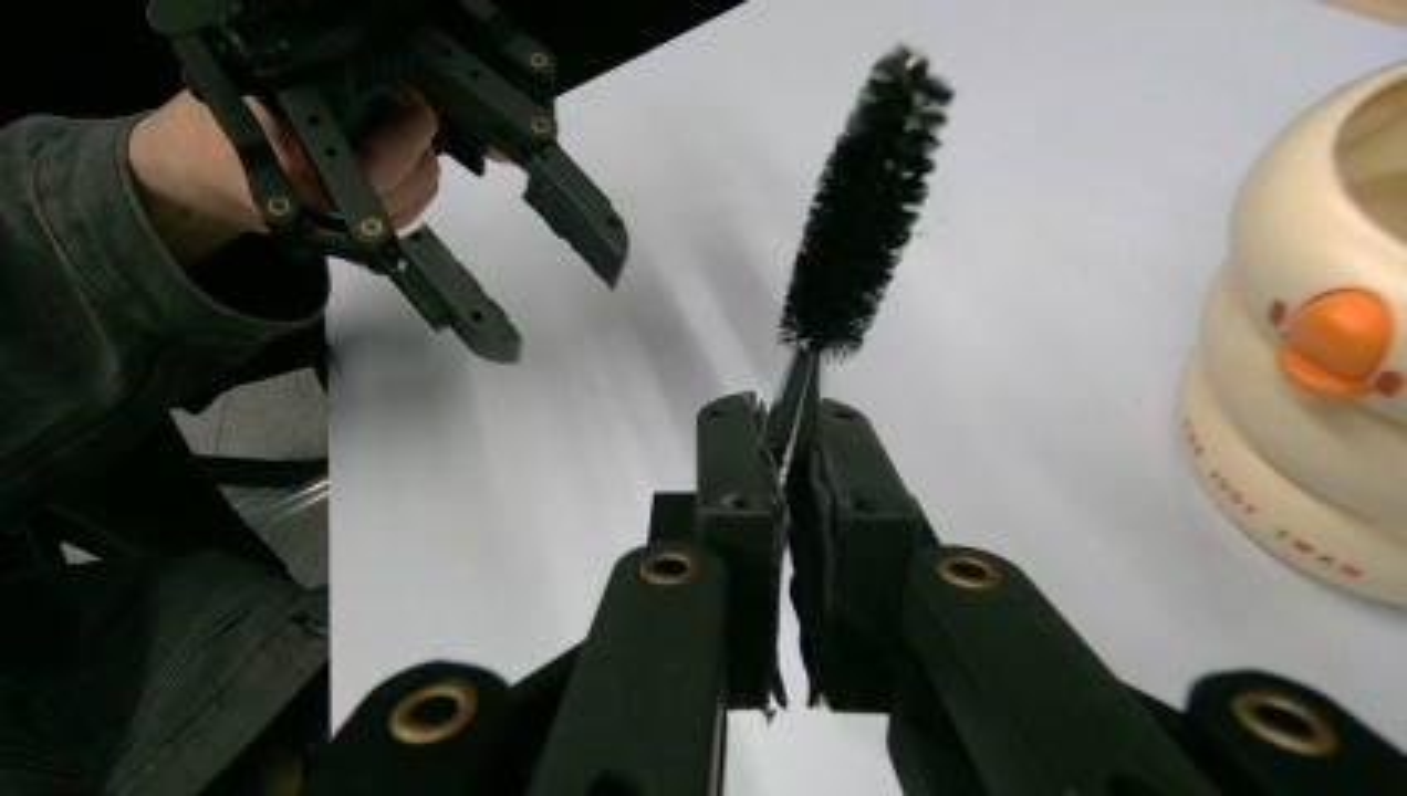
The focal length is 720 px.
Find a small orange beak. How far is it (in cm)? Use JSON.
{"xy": [1335, 339], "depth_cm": 13.3}
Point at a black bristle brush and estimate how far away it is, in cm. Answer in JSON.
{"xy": [871, 190], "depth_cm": 7.7}
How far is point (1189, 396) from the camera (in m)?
0.203
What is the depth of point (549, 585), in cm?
26.4
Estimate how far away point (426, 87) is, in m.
0.217
